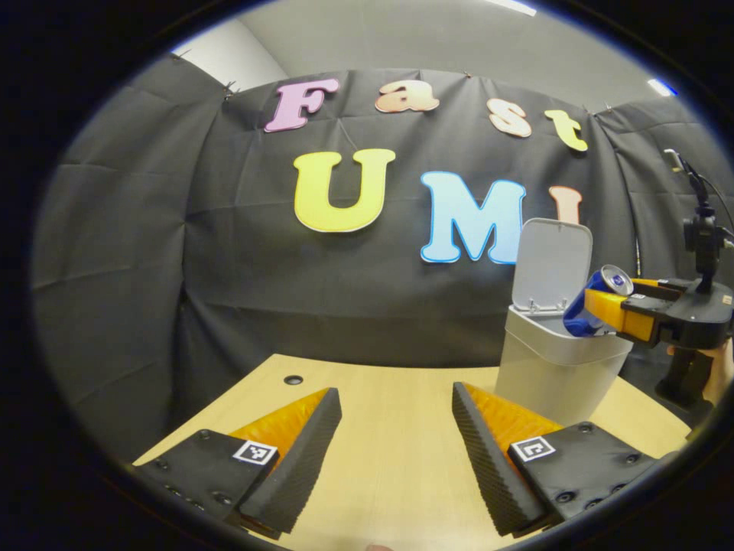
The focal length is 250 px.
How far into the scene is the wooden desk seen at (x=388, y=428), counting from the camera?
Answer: 45.5 cm.
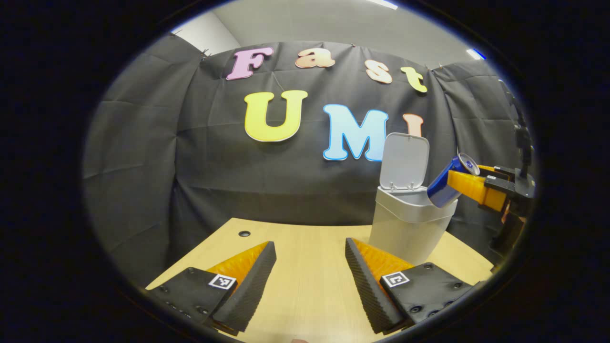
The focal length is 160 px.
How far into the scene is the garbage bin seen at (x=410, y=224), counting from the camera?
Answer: 30.2 cm.
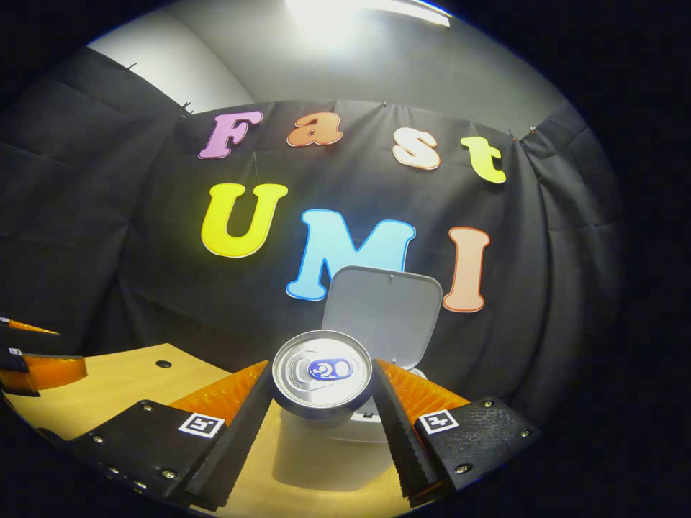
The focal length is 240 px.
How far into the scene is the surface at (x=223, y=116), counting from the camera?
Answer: 72.5 cm.
